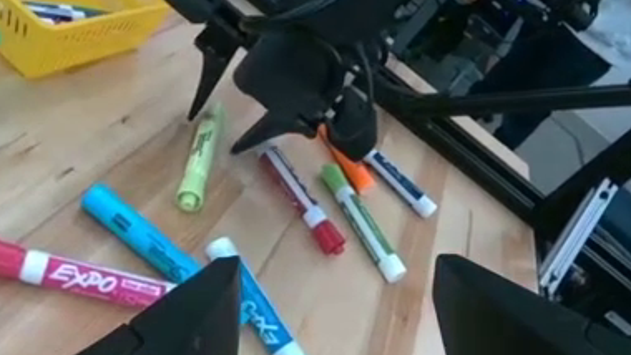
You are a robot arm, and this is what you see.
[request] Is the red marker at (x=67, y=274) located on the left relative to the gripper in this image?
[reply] yes
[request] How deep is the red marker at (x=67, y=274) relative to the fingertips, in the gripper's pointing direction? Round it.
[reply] 15 centimeters
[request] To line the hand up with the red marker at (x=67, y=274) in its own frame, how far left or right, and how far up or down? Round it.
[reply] left by 13 centimeters, then down by 8 centimeters
